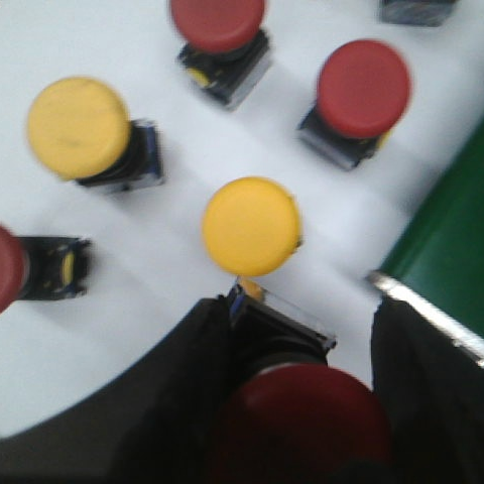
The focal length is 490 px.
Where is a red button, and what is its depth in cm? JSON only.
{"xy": [364, 80], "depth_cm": 19.3}
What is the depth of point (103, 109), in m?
0.189
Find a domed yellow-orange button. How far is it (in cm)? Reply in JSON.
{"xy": [77, 120], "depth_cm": 18.8}
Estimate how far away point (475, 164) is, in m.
0.201
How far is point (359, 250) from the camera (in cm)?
26.4
